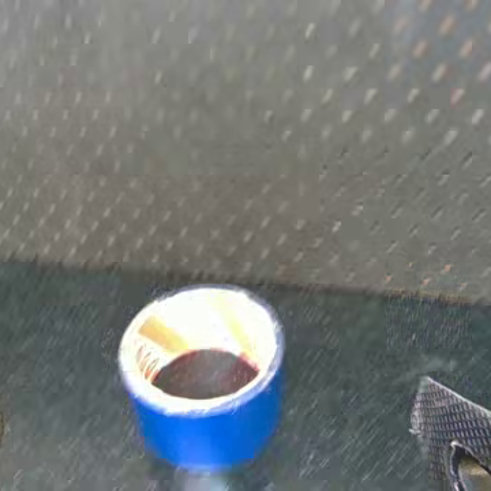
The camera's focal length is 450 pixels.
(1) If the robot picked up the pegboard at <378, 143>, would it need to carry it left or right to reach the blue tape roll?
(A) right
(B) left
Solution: B
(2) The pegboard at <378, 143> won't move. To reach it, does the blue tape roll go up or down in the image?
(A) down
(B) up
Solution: B
